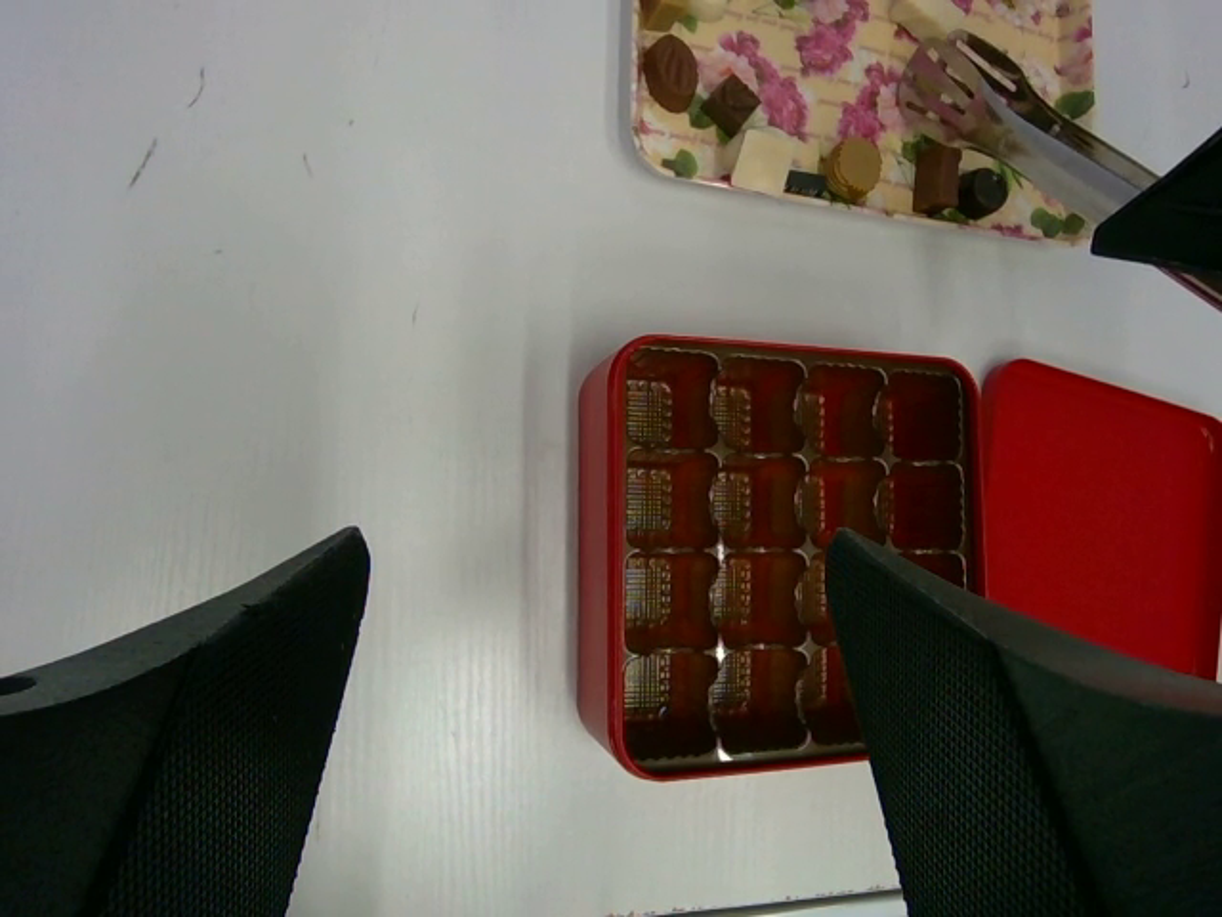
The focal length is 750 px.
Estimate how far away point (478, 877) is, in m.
0.33
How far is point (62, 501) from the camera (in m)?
0.29
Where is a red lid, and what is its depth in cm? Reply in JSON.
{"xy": [1100, 472], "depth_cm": 44.2}
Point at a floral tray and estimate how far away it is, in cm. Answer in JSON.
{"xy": [821, 62], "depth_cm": 40.8}
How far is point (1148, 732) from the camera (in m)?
0.06
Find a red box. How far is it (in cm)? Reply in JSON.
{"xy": [732, 453], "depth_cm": 34.1}
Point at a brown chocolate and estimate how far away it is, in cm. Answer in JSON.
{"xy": [936, 190], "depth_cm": 41.0}
